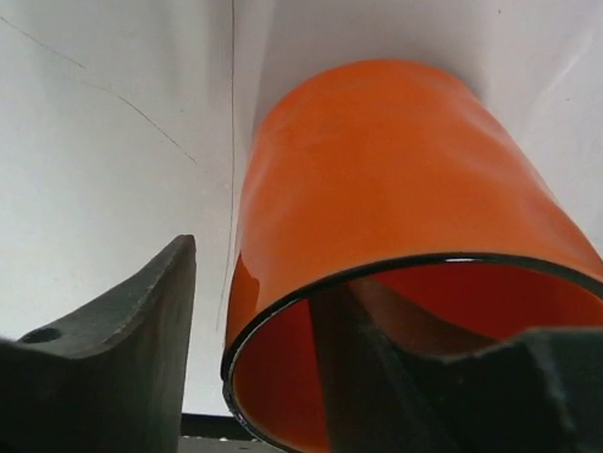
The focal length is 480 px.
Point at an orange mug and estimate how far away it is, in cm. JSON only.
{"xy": [387, 183], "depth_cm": 9.2}
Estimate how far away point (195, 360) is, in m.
0.259
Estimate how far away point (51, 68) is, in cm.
15.0
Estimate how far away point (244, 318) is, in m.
0.093
